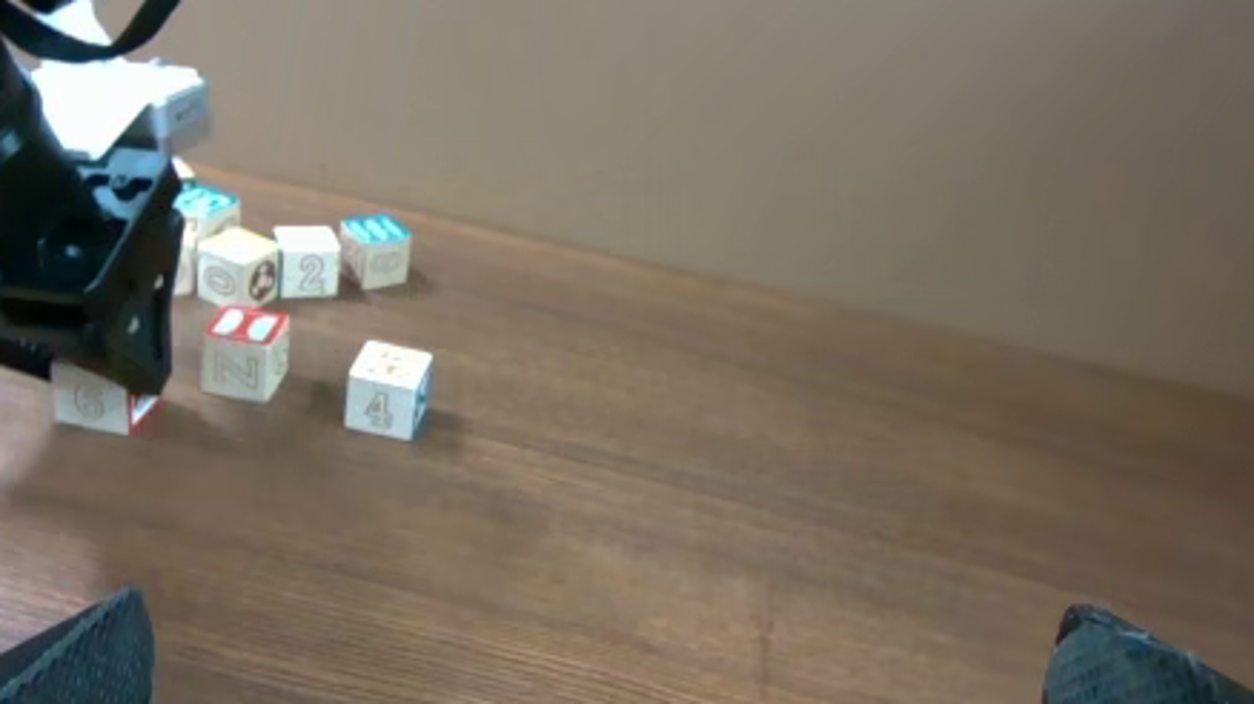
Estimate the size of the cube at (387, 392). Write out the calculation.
Actual size ≈ 3.7 cm
Edge pixels: (380, 432), (397, 348)
Apparent size = √((397 - 380)² + (432 - 348)²) = 86 px
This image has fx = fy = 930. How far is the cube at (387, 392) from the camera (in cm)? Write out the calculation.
Distance = focal length × actual size / apparent size = 930 × 3.7 / 86 = 40.0 cm
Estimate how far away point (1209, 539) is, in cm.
46.5
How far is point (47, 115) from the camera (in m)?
0.31
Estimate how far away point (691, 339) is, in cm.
54.4
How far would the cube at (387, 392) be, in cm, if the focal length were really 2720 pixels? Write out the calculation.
Distance = focal length × actual size / apparent size = 2720 × 3.7 / 86 = 117.0 cm
